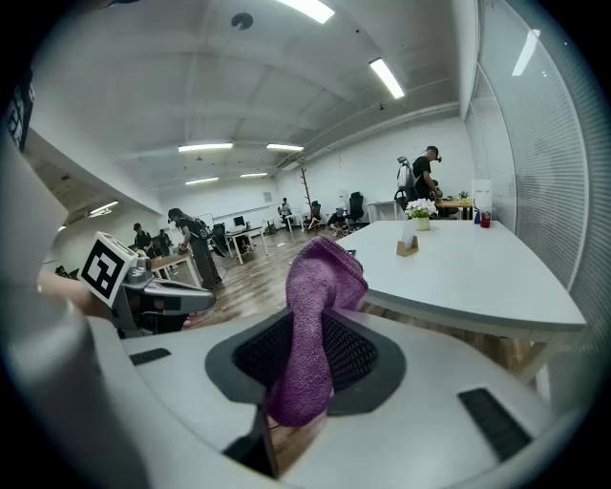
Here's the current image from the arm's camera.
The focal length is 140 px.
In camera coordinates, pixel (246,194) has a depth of 648.1 centimetres.
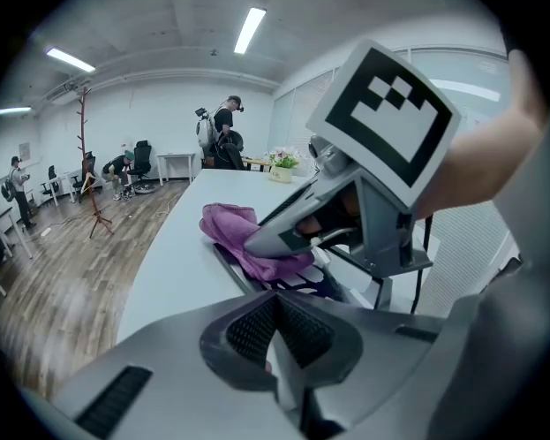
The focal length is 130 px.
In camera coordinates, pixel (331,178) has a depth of 9.1 centimetres.
